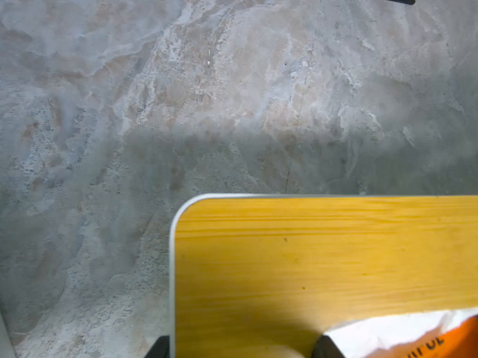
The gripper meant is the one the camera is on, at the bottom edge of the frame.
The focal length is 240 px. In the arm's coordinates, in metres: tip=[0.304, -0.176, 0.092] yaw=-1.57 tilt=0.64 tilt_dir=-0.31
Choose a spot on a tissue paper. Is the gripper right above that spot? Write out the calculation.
Tissue paper: at (387, 327)
Going straight down, the gripper lands at: (243, 347)
Error right in the picture ≈ 0.059 m
Error up in the picture ≈ 0.006 m
Picture right, in the arm's axes = (cos(yaw), sin(yaw)) = (cos(-1.57), sin(-1.57)) = (0.001, -1.000)
Picture up, in the arm's axes = (-sin(yaw), cos(yaw)) = (1.000, 0.001)
Move = error right * picture right + error up * picture up = 0.059 * (0.001, -1.000) + 0.006 * (1.000, 0.001) = (0.006, -0.059) m
New position = tip + move = (0.304, -0.176) + (0.006, -0.059) = (0.310, -0.235) m
Distance to move = sqrt(0.006^2 + (-0.059)^2) = 0.059 m
Lined up (within 0.02 m)? 0.059 >= 0.02, so no
